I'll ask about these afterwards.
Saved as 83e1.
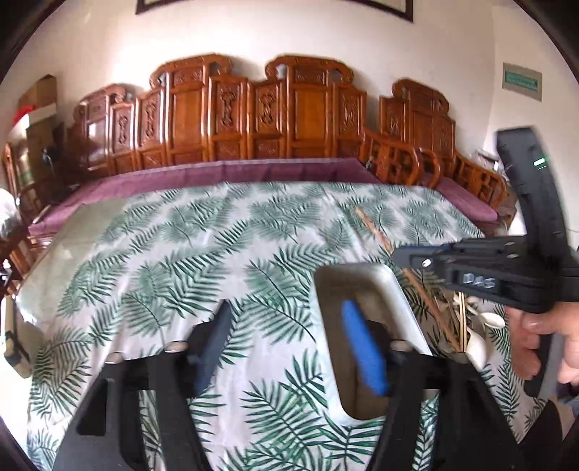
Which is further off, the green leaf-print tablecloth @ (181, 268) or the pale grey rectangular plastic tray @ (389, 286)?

green leaf-print tablecloth

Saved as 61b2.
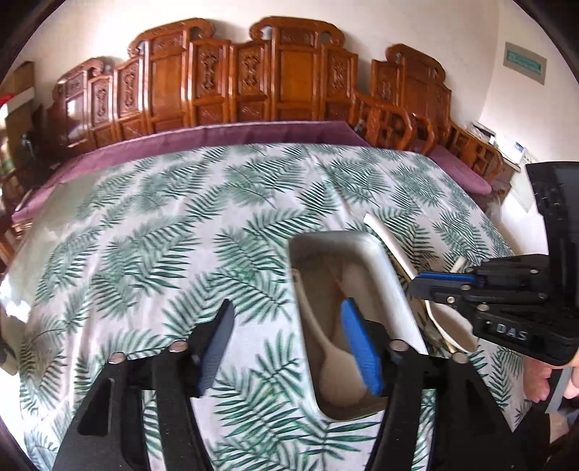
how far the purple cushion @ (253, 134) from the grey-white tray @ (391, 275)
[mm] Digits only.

869

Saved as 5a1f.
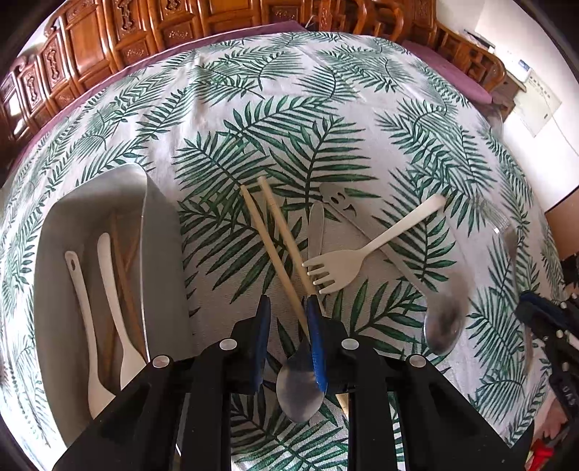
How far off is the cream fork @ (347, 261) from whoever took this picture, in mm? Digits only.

142

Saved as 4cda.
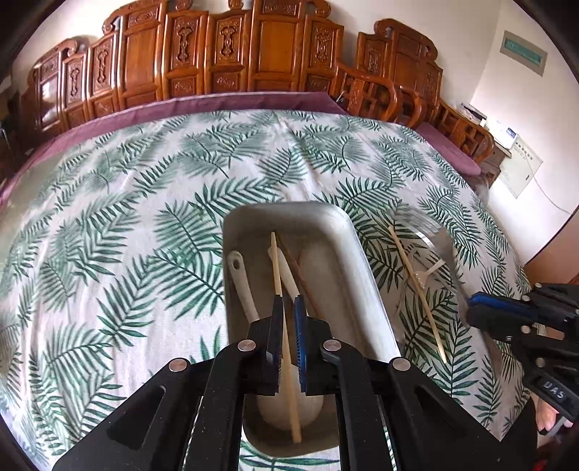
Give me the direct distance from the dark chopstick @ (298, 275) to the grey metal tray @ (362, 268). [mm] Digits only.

65

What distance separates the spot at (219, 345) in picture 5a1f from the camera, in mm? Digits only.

80

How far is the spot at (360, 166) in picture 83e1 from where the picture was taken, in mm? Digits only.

1125

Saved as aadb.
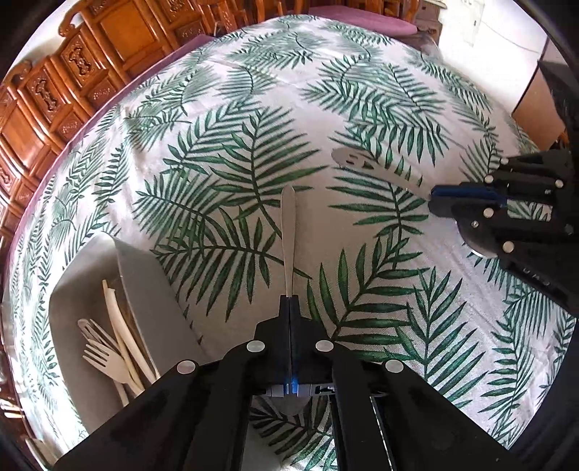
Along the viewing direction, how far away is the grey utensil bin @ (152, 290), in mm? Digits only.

122

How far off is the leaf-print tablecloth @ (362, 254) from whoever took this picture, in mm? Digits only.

138

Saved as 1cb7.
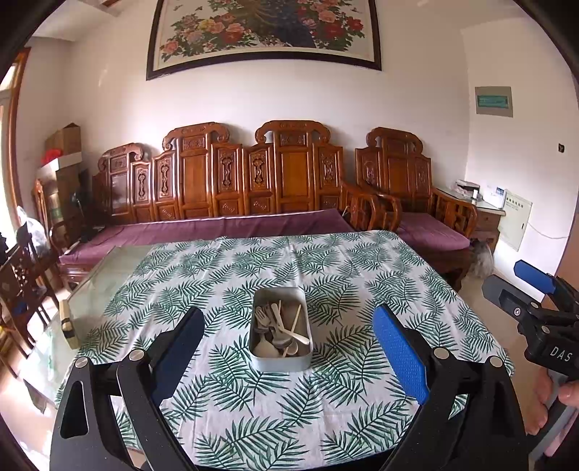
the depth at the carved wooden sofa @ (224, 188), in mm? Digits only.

1442

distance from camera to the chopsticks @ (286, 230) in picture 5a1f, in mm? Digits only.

147

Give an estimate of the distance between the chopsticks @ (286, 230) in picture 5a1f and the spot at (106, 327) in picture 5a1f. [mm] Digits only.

157

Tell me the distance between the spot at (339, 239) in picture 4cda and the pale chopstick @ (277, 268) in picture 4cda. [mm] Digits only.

71

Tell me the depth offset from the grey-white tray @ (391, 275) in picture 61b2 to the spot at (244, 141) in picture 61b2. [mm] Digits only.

589

